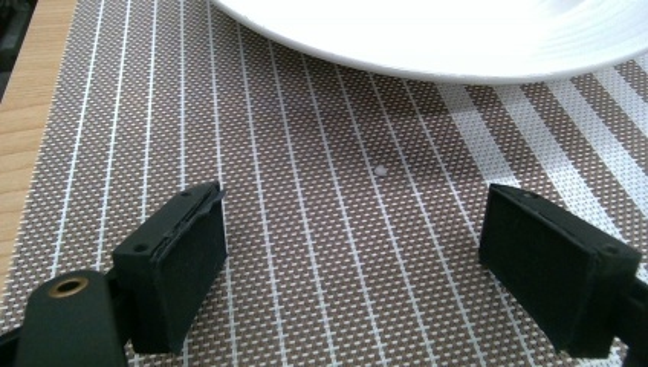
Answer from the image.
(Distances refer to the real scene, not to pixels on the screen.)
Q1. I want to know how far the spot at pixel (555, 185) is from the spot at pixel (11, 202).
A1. 18.2 cm

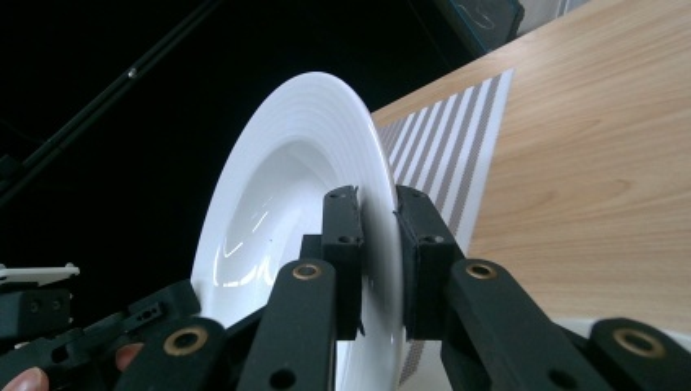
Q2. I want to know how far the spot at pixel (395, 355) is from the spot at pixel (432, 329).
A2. 1.0 cm

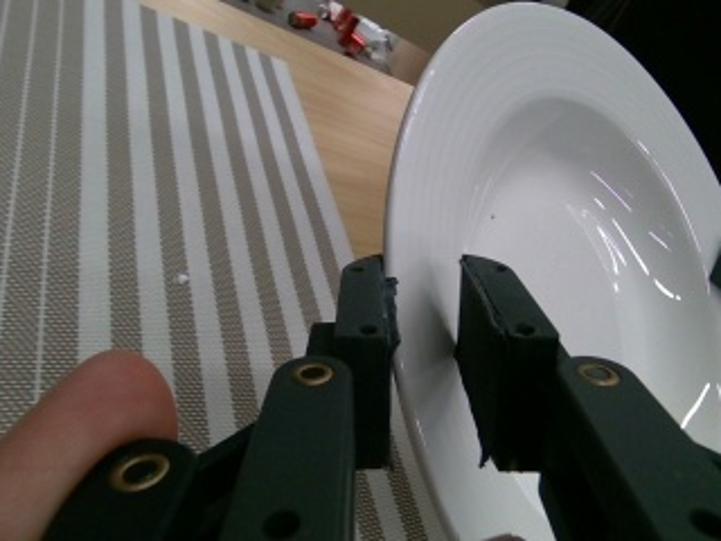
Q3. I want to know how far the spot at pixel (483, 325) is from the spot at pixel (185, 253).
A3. 19.2 cm

